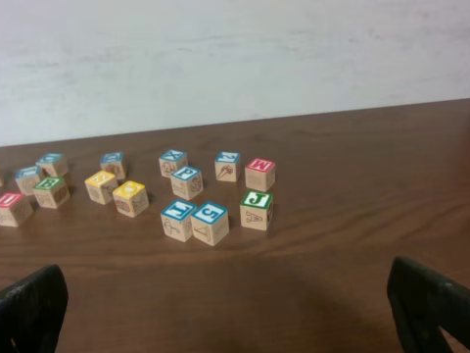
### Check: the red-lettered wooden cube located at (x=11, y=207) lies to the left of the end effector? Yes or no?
yes

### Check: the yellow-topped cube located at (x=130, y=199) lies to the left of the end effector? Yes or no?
yes

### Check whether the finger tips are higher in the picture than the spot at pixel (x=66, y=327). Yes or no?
yes

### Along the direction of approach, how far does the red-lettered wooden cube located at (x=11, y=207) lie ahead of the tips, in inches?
10.1 inches

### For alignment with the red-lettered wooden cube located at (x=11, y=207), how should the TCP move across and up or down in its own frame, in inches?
10.0 inches left; 4.8 inches down

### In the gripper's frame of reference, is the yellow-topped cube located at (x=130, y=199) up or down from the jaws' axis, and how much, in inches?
4.4 inches down

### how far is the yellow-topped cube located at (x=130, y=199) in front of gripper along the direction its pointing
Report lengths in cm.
25.9 centimetres

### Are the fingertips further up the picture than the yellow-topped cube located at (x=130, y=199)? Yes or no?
no

